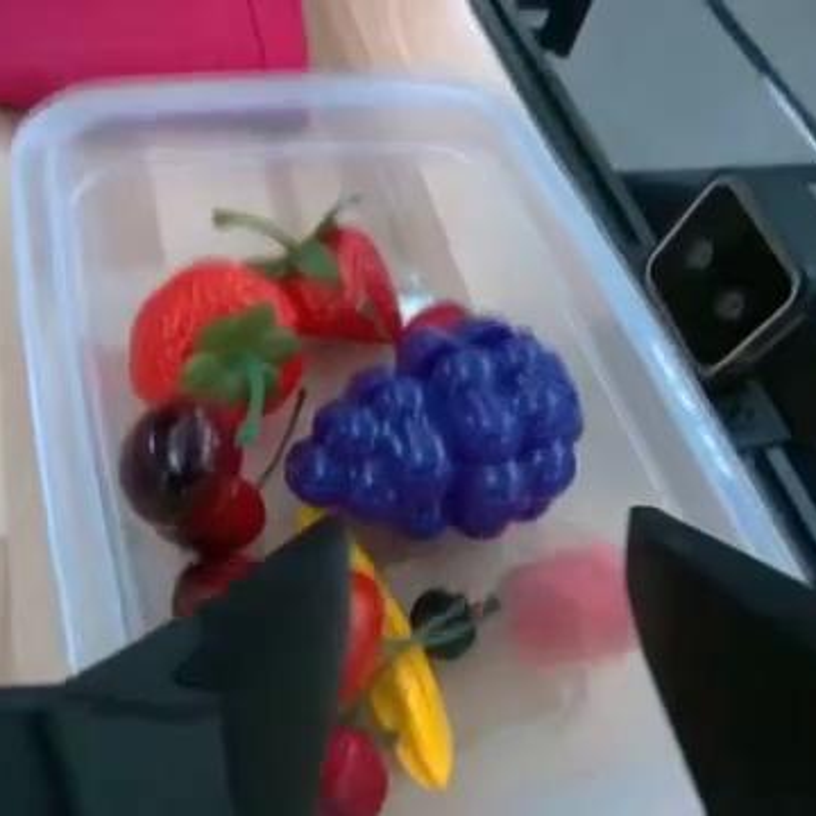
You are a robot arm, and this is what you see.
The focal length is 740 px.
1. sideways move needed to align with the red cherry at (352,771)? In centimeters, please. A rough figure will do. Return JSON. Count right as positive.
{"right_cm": -2}
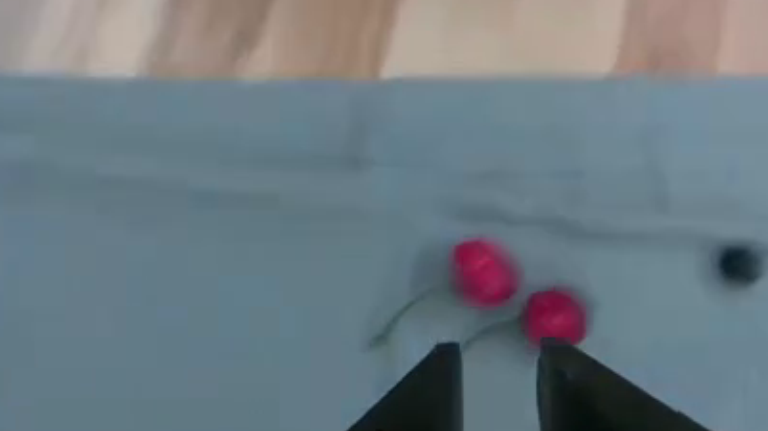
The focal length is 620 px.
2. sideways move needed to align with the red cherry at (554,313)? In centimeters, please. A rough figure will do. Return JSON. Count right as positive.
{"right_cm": 3}
